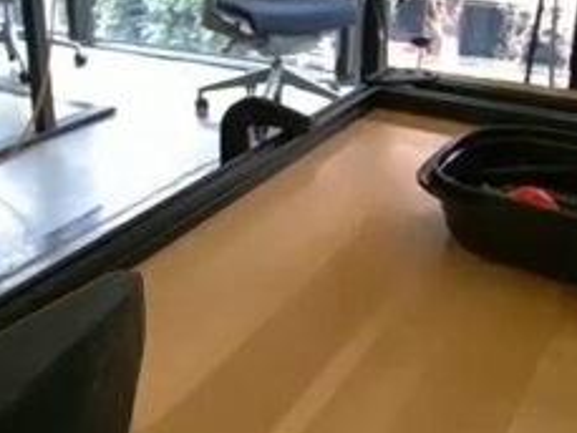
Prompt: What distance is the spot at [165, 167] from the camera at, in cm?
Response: Approx. 266.1 centimetres.

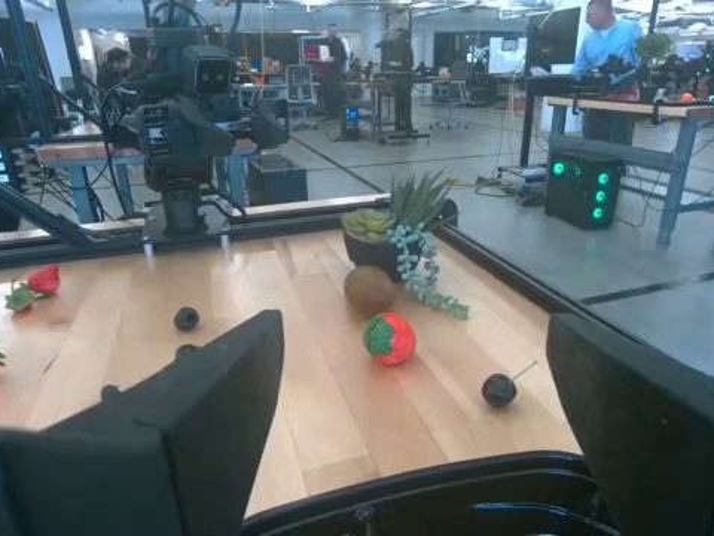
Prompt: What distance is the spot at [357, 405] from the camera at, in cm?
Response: Approx. 37.3 centimetres.

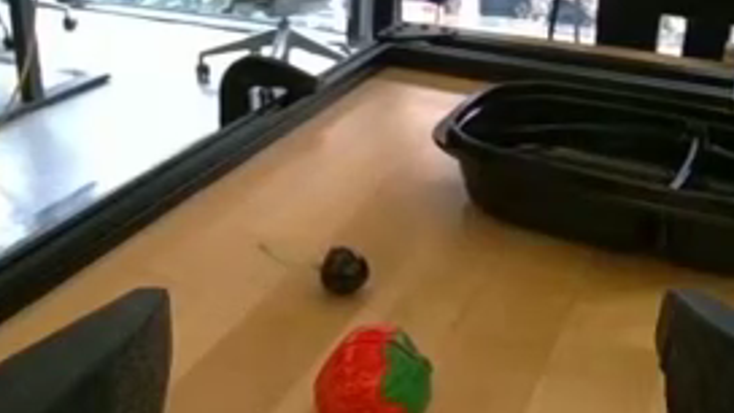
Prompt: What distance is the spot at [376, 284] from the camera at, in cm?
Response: Approx. 45.9 centimetres.

